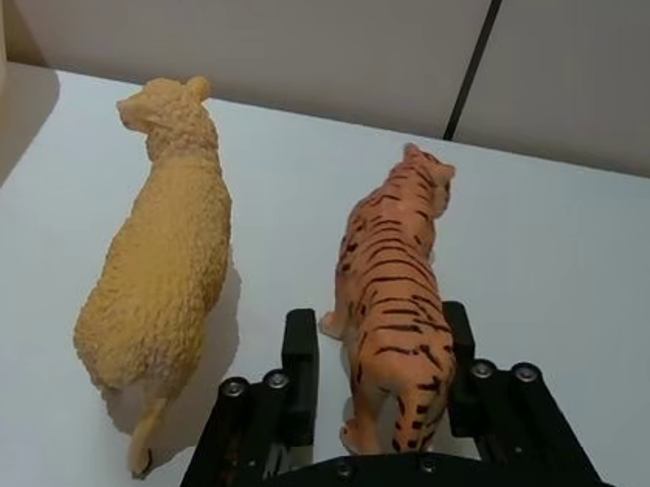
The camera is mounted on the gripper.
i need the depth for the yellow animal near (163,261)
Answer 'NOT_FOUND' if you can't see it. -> 0.141 meters
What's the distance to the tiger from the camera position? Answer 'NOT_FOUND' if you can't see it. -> 0.158 meters
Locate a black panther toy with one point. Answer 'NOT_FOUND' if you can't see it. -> NOT_FOUND
